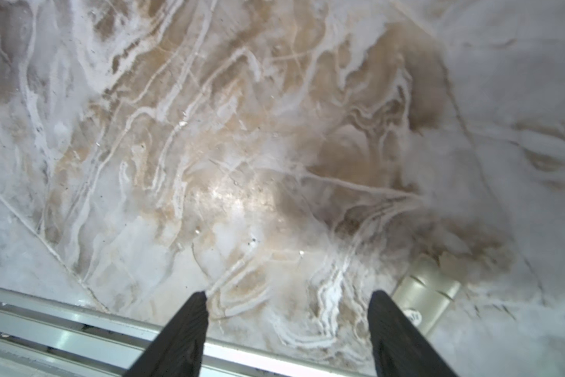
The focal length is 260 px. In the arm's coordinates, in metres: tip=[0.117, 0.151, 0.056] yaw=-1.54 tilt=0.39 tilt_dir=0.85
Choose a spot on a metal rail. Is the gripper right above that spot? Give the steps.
Metal rail: at (43, 328)
Where the gripper would land: (310, 241)
Offset right in the image ≈ -0.212 m
Offset up in the image ≈ -0.099 m
Image right, in the arm's axes = (cos(yaw), sin(yaw)) = (cos(-1.54), sin(-1.54)) = (0.031, -1.000)
Image up, in the arm's axes = (-sin(yaw), cos(yaw)) = (1.000, 0.031)
Move = offset right × image right + offset up × image up = -0.212 × (0.031, -1.000) + (-0.099) × (1.000, 0.031) = (-0.106, 0.209) m
New position = tip + move = (0.117, 0.151) + (-0.106, 0.209) = (0.011, 0.360) m
Distance to move = √((-0.106)² + 0.209²) = 0.234 m
Lined up (within 0.02 m)? 0.234 ≥ 0.02, so no
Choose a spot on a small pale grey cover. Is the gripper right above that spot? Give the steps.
Small pale grey cover: at (427, 295)
Where the gripper would land: (310, 241)
Offset right in the image ≈ 0.057 m
Offset up in the image ≈ -0.019 m
Image right, in the arm's axes = (cos(yaw), sin(yaw)) = (cos(-1.54), sin(-1.54)) = (0.031, -1.000)
Image up, in the arm's axes = (-sin(yaw), cos(yaw)) = (1.000, 0.031)
Move = offset right × image right + offset up × image up = 0.057 × (0.031, -1.000) + (-0.019) × (1.000, 0.031) = (-0.017, -0.058) m
New position = tip + move = (0.117, 0.151) + (-0.017, -0.058) = (0.100, 0.093) m
Distance to move = √((-0.017)² + (-0.058)²) = 0.060 m
Lined up (within 0.02 m)? 0.060 ≥ 0.02, so no
